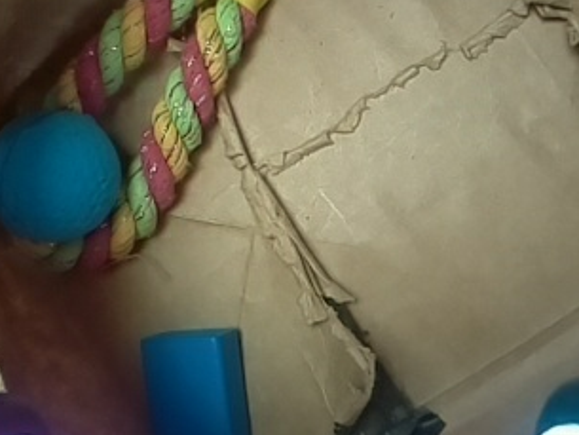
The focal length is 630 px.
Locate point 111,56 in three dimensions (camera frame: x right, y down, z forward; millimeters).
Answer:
(-59, -54, 206)

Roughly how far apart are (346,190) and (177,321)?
0.077m

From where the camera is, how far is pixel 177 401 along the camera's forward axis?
0.701 feet

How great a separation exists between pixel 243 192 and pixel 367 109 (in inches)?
2.02

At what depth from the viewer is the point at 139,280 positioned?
229 mm

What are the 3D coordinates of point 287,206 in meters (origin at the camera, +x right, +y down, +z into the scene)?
(-0.001, -0.004, 0.220)

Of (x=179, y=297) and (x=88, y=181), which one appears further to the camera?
(x=179, y=297)

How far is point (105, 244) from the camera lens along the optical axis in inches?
8.42

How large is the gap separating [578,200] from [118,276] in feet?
0.531

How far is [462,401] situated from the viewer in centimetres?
21.1

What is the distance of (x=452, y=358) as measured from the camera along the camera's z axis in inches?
8.33

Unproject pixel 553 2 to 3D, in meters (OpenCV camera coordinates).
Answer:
(0.086, -0.070, 0.201)

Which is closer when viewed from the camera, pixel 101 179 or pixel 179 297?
pixel 101 179

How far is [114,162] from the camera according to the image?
0.198m

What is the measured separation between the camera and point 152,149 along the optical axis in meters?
0.209

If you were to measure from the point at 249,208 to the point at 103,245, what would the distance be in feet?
0.171

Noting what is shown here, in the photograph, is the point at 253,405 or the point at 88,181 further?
the point at 253,405

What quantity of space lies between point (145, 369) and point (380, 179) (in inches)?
4.12

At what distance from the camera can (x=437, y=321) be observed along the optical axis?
212 mm

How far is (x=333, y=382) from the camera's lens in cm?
21.2

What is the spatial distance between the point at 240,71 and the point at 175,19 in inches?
1.14
